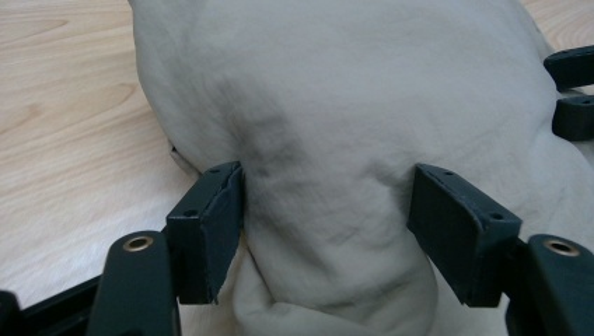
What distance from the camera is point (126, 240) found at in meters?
0.07

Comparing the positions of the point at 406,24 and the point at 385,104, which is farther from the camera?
the point at 406,24

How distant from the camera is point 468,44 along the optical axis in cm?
12.9

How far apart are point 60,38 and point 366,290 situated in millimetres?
200

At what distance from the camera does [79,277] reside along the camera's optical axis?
108 millimetres

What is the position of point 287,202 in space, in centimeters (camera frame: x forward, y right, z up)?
(9.0, -0.2, -1.0)

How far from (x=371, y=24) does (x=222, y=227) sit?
9.0 centimetres

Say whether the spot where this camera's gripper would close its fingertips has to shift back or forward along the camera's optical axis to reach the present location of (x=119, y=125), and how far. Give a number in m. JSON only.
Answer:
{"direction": "forward", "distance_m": 0.031}

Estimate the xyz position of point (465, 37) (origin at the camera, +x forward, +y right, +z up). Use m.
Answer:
(0.130, 0.074, 0.057)

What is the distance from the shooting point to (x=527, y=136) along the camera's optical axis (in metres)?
0.12

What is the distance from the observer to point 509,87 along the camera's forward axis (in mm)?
130

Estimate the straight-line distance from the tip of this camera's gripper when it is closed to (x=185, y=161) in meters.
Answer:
0.07

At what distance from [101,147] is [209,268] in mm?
100

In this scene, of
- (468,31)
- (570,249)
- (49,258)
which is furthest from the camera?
(468,31)

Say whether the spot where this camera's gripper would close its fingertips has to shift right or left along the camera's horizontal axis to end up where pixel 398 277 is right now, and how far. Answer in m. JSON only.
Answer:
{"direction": "right", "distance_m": 0.020}

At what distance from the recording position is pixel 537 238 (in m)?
0.06

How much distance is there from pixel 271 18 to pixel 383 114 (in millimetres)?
49

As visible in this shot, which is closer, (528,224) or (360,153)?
(360,153)

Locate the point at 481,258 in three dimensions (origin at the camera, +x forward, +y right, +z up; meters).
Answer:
(0.068, 0.042, -0.020)

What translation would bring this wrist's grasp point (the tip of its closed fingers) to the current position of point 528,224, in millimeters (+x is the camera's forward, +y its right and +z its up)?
(1, 77, -15)

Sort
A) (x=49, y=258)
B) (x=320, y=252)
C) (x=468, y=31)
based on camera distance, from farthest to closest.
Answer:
(x=468, y=31)
(x=49, y=258)
(x=320, y=252)

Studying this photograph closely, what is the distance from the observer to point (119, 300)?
51 millimetres

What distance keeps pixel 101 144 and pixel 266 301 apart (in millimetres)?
105

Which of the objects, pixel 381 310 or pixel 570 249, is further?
pixel 381 310

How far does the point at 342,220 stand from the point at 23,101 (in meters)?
0.16

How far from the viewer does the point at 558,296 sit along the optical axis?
0.05 meters

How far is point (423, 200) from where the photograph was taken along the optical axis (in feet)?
0.29
